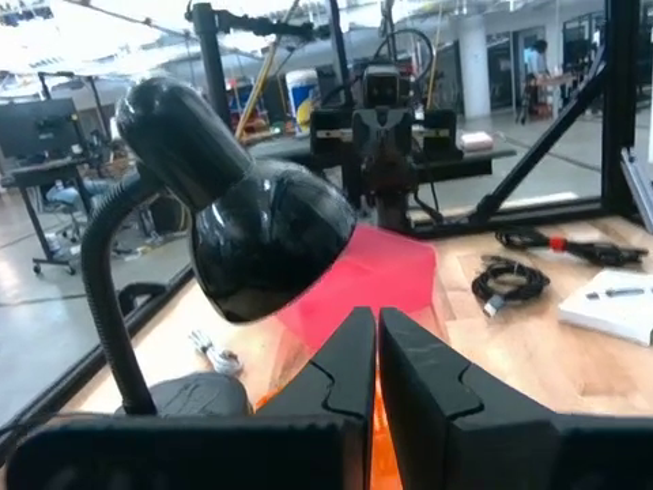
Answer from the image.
Operator: How far does the point at column 83, row 85 lie from the point of view of this shot in centimetres? Answer in a sentence.
Robot: The distance between the lens and the point at column 83, row 85 is 459.8 cm.
Operator: How far does the point at column 604, row 268 lie from the point of view of this shot in centimetres? Answer in a sentence.
Robot: The distance between the lens and the point at column 604, row 268 is 52.7 cm.
Operator: How far does the point at column 233, row 213 lie from the point of view of this shot in centimetres? Answer in a sentence.
Robot: The distance between the lens and the point at column 233, row 213 is 28.2 cm.
Operator: How far does the point at column 536, row 110 lie from the point of view of this shot in centimetres? Answer in a sentence.
Robot: The distance between the lens and the point at column 536, row 110 is 431.9 cm.
Operator: How far does the point at column 455, row 301 lie from the point of view of this shot in centimetres? Answer in a sentence.
Robot: The distance between the lens and the point at column 455, row 301 is 51.9 cm.
Operator: How far does the point at column 480, row 74 lie from the point of view of this shot in centimetres? Answer in a sentence.
Robot: The distance between the lens and the point at column 480, row 74 is 421.3 cm.
Operator: How distant is the point at column 455, row 301 from the point at column 604, row 268 in centimetres? Answer in a sentence.
Robot: The 3D distance between the point at column 604, row 268 and the point at column 455, row 301 comes to 19.2 cm.
Operator: Checking: how far is the point at column 608, row 34 from my camera right now in centimetres? Answer in a sentence.
Robot: The point at column 608, row 34 appears at a camera distance of 61.9 cm.
